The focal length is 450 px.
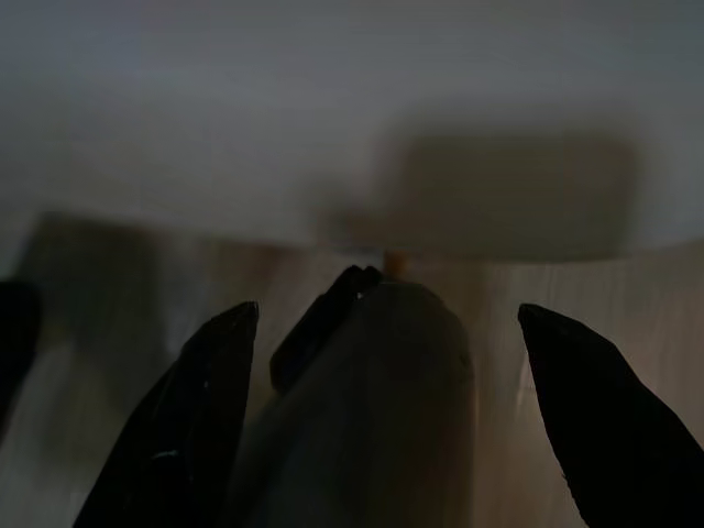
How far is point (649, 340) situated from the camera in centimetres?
50.0

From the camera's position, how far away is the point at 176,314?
0.472 m

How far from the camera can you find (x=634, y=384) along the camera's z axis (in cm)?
7.8

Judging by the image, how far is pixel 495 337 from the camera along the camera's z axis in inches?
19.29

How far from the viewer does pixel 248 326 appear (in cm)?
10.8

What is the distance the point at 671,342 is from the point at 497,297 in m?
0.198

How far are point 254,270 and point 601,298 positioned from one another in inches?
15.55

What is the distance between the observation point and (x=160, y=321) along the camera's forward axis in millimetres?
470

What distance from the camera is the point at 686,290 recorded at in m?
0.495

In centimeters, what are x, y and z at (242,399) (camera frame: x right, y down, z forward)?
(-2.5, 3.2, 10.0)

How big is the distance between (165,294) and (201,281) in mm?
40

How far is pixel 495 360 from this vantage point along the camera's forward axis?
485 mm

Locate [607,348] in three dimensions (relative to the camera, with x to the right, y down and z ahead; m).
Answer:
(0.051, 0.018, 0.089)

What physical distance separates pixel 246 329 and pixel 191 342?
21 mm

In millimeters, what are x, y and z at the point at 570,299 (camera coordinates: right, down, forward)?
(248, 47, 507)

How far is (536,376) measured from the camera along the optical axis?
0.105m
